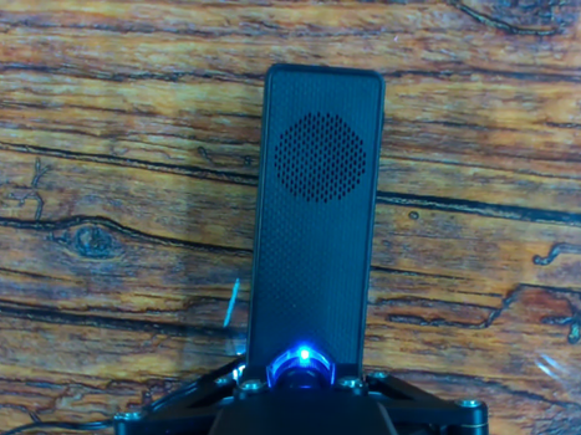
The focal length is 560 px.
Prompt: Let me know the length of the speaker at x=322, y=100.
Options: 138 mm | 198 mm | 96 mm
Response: 138 mm

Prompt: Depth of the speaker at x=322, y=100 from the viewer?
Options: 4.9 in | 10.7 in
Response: 10.7 in

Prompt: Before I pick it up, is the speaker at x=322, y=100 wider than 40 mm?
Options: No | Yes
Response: Yes

